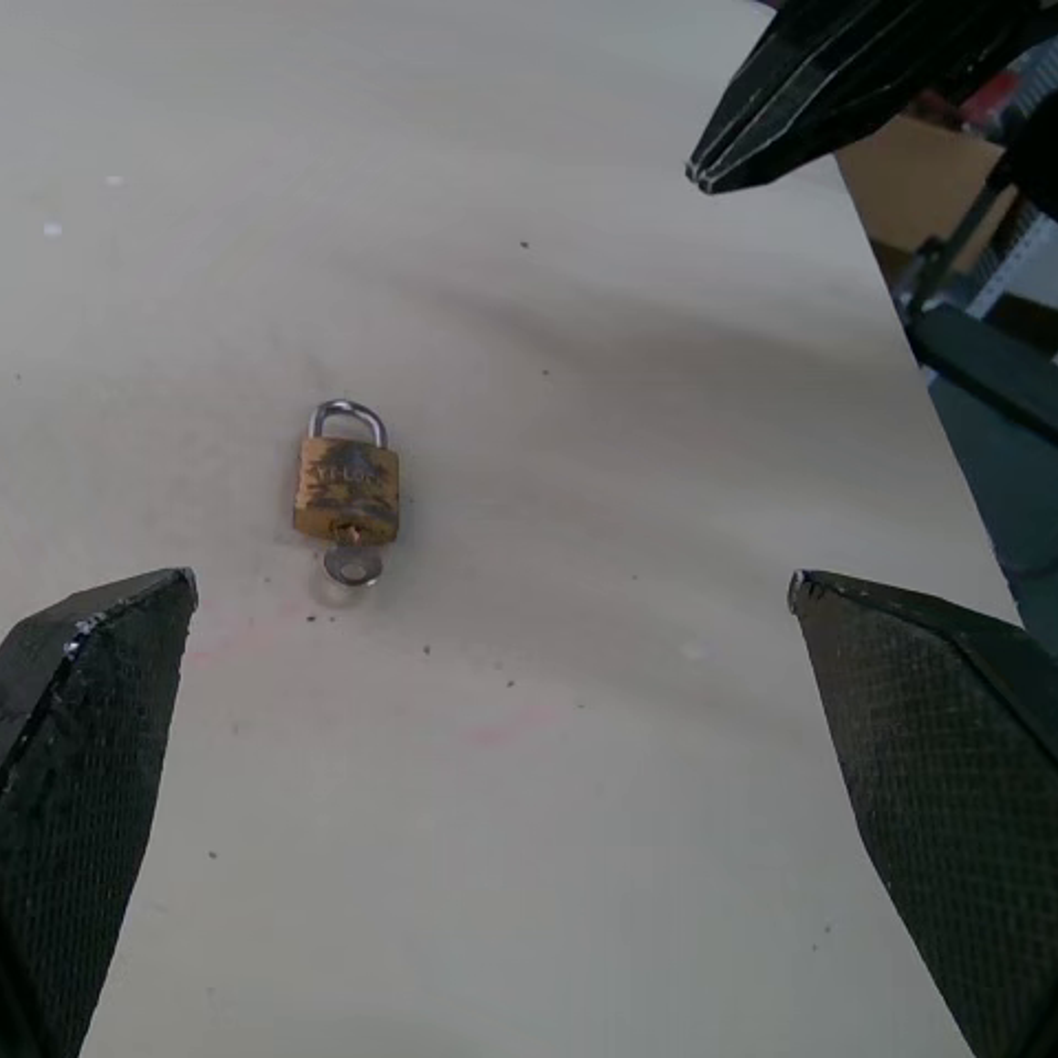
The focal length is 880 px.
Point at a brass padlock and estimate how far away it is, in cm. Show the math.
Location: (349, 479)
Endpoints: (296, 492), (397, 492)
Size in pixels = 397 − 296 = 101 px
Physical size ≈ 2.3 cm
Distance from the camera = focal length × physical size / size in pixels = 880 × 2.3 / 101 = 20.0 cm
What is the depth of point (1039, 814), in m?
0.06
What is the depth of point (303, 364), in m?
0.23
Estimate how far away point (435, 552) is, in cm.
19.5
